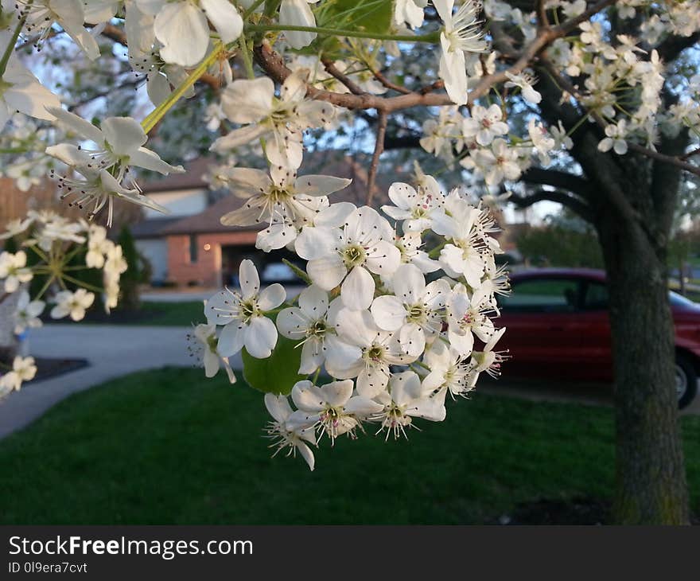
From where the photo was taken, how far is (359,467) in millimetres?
4031

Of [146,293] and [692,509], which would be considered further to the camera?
[146,293]

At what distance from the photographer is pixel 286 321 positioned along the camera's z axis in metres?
0.93

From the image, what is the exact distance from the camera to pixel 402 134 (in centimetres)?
420

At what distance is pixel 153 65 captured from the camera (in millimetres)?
978

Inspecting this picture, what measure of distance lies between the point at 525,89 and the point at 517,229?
454cm

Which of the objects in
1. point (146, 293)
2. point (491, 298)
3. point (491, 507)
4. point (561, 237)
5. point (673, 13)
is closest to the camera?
point (491, 298)

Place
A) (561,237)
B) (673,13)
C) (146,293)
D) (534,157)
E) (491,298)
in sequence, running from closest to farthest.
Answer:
(491,298), (673,13), (534,157), (561,237), (146,293)

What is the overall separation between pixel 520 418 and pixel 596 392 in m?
1.51

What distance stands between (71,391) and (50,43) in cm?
436

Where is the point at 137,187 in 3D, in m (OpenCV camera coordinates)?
(-0.32, -0.16, 0.86)

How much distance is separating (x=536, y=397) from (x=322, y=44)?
18.6 ft

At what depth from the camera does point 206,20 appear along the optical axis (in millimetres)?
750

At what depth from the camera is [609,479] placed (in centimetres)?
387

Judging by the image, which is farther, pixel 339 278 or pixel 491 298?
pixel 491 298

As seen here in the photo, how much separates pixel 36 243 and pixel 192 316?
11514 millimetres

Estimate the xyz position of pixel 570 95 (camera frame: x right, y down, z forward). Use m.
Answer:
(0.89, -0.78, 2.27)

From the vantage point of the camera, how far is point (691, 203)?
4289 millimetres

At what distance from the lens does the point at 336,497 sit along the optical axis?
358 centimetres

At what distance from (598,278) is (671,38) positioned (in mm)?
3488

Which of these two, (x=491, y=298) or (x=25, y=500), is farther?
(x=25, y=500)

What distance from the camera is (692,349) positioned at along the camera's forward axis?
5.64m

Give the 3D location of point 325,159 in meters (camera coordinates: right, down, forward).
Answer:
(-0.22, -1.18, 5.12)
